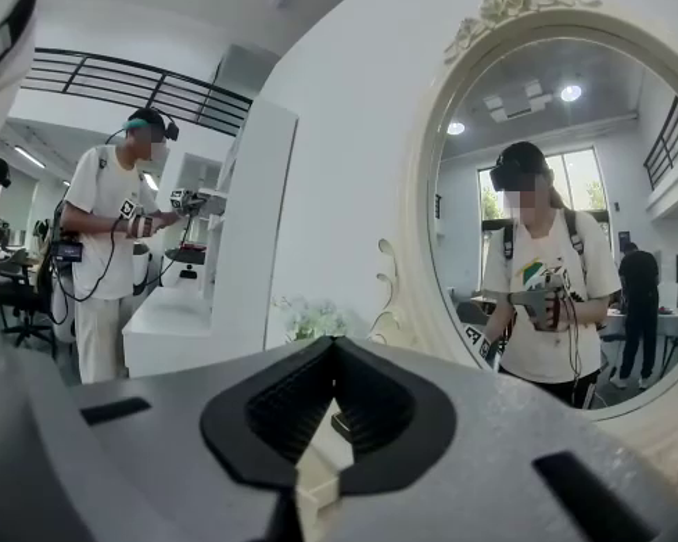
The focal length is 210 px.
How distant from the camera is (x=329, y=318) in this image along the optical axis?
1.351 ft

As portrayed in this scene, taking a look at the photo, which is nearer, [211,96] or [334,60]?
[334,60]

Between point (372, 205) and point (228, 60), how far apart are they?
5.09 metres

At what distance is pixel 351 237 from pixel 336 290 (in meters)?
0.14

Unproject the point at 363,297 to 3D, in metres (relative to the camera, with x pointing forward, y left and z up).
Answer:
(0.439, -0.052, -0.056)

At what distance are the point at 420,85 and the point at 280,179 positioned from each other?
29.99 inches

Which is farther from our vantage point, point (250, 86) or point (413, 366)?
point (250, 86)

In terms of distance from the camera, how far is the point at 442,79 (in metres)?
0.25

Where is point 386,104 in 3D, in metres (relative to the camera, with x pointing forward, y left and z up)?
(0.409, -0.120, 0.405)

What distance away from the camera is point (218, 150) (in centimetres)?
279.8

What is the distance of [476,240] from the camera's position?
0.943ft

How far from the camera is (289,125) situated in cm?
91.2

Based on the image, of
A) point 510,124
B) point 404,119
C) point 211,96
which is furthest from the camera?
point 211,96

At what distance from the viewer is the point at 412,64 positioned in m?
0.33

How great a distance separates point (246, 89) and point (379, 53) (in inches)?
166.59

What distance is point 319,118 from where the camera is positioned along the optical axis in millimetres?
711

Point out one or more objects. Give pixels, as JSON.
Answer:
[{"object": "oval mirror", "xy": [566, 207]}]

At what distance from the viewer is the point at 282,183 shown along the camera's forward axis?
930mm
